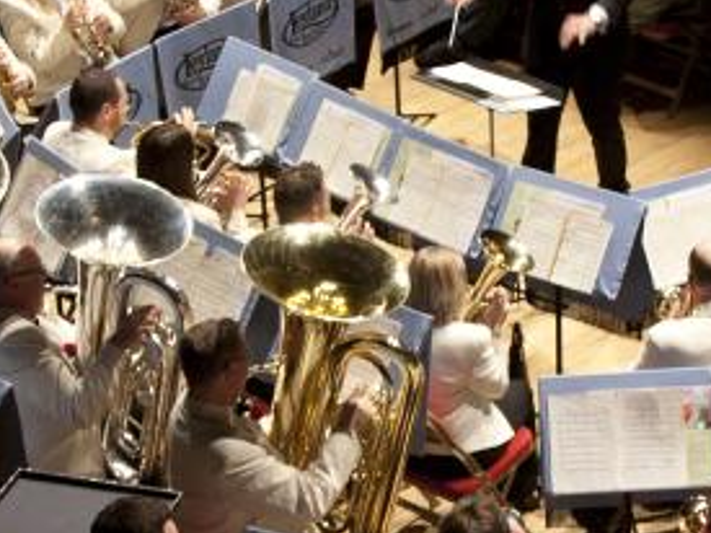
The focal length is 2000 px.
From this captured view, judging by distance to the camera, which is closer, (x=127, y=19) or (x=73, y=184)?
(x=73, y=184)

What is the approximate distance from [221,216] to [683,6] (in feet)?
11.3

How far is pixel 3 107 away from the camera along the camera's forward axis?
7952 millimetres

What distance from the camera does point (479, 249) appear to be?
7061 mm

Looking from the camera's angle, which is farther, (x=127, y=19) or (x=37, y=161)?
(x=127, y=19)

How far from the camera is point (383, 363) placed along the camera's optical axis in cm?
560

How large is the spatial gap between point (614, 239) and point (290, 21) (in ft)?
7.55

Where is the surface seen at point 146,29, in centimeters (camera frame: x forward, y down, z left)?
(912, -107, 94)

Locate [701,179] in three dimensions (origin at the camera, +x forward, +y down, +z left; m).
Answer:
(6.95, -0.30, -1.21)

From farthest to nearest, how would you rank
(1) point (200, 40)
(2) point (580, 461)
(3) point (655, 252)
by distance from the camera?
1. (1) point (200, 40)
2. (3) point (655, 252)
3. (2) point (580, 461)

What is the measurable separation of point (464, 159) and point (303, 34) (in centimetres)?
173

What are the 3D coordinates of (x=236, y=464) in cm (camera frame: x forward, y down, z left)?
(566, 56, 33)

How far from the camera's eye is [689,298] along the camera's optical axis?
21.7ft

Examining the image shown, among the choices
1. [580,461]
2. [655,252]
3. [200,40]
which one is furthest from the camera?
[200,40]

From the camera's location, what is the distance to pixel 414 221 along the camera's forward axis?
23.6ft

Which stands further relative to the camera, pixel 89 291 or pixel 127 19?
pixel 127 19

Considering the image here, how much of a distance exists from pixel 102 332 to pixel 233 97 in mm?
1823

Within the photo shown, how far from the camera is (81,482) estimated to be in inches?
214

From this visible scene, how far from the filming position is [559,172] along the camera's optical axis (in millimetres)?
9163

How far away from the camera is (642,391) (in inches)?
229

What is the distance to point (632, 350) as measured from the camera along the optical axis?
7.86 meters

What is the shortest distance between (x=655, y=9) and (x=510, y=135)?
37.8 inches

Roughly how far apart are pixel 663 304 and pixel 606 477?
1100mm
